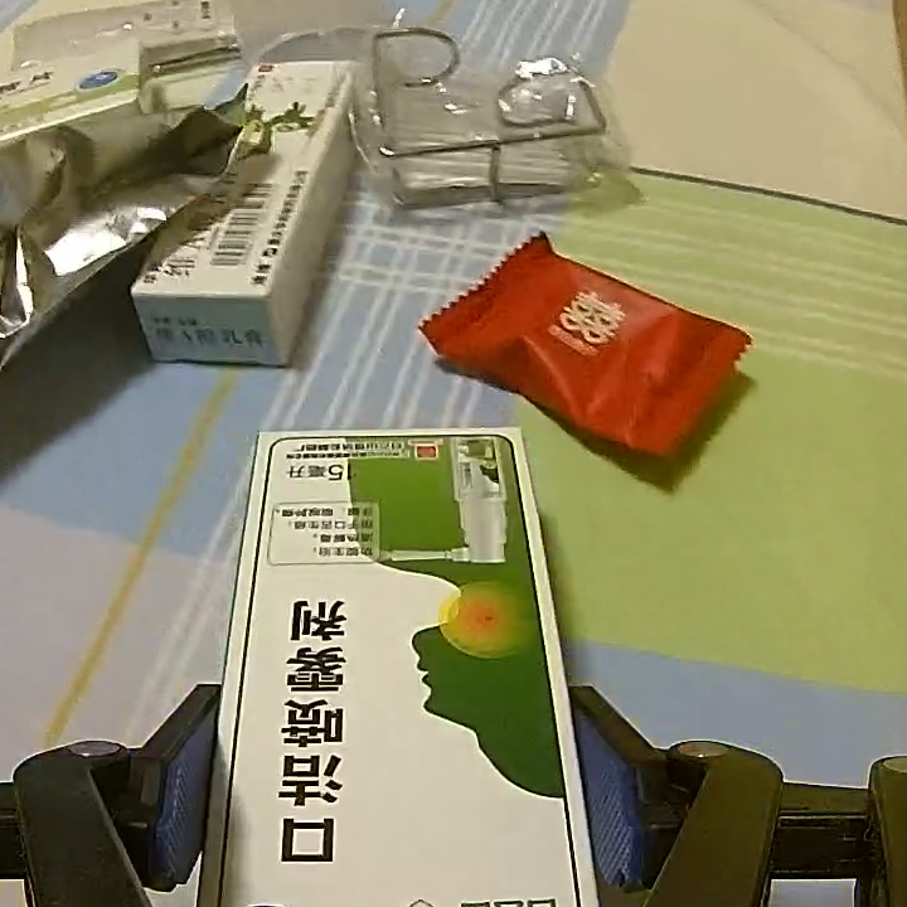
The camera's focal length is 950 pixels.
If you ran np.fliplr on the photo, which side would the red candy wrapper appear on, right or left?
Left

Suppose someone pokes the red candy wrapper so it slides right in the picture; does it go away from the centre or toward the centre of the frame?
Away from the centre

